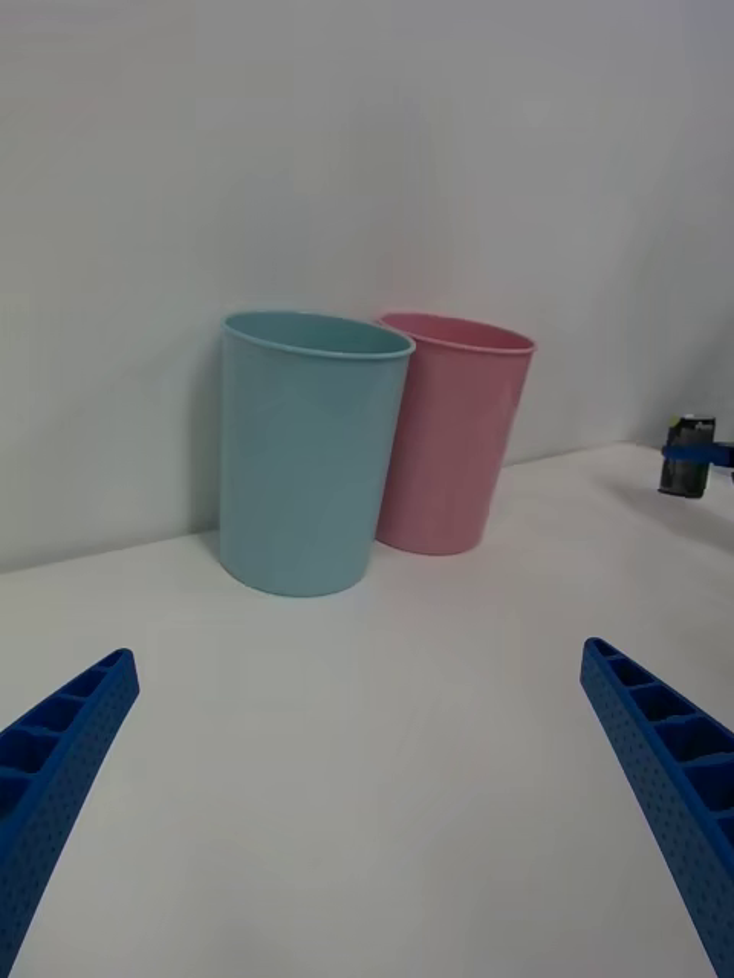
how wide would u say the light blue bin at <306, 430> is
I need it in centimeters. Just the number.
13.8

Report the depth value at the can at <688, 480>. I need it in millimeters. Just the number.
854

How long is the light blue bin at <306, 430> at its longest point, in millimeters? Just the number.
261

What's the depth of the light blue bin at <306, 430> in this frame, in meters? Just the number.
0.455

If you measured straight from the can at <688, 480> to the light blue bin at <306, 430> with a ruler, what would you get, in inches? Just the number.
25.4

